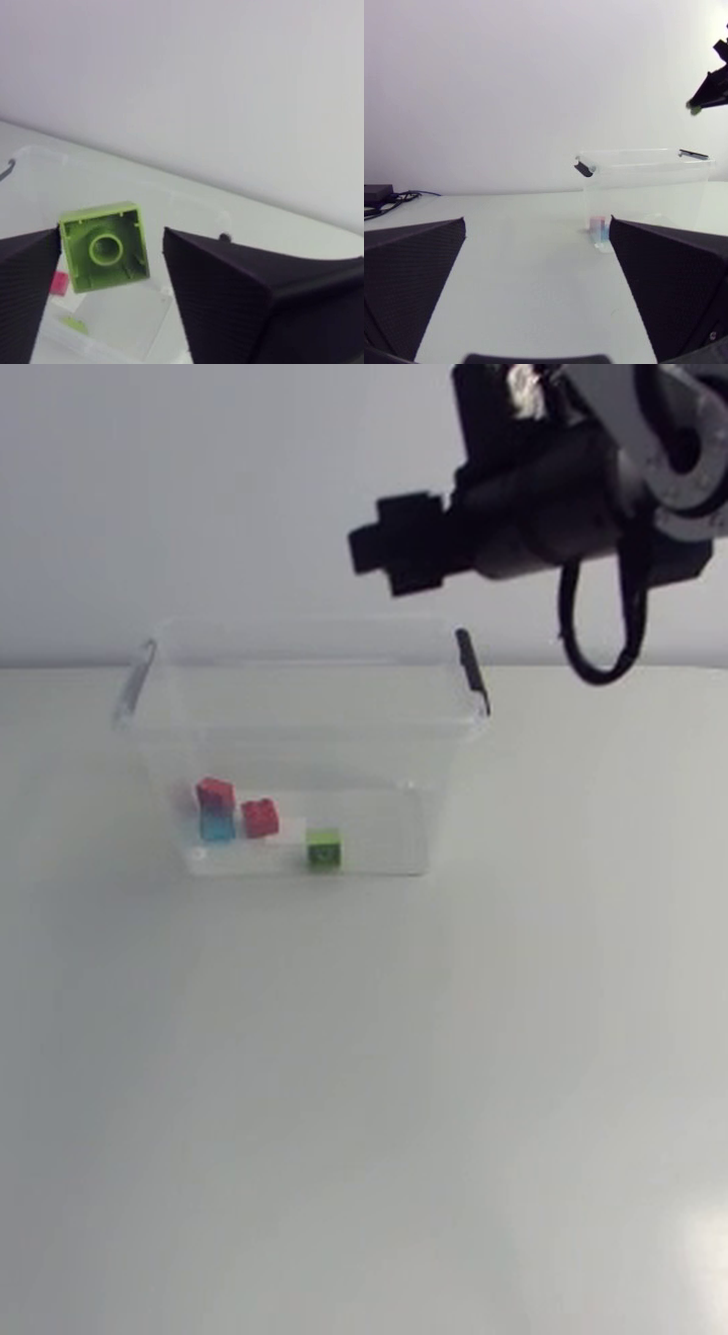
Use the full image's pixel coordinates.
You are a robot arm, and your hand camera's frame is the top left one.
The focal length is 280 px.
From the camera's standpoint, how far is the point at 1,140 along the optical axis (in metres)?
0.611

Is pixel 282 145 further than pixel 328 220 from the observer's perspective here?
No

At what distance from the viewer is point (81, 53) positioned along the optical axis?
1.614 ft

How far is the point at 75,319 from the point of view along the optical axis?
0.333 m

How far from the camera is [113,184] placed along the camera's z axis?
12.63 inches

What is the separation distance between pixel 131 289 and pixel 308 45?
18.35 inches

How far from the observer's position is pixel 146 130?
57.2cm

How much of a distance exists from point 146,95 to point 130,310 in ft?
1.271

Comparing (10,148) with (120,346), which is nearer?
(120,346)

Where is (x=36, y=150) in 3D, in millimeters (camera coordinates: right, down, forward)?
(-186, -40, 321)

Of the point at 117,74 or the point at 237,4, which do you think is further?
the point at 117,74

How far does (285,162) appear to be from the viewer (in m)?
0.521

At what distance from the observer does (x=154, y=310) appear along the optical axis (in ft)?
1.217

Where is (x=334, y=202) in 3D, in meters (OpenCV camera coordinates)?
(0.337, 0.049, 0.540)

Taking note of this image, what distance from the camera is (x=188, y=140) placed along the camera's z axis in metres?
0.559

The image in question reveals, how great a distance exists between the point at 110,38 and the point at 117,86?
10.3 cm

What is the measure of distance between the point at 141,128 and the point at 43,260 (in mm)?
502
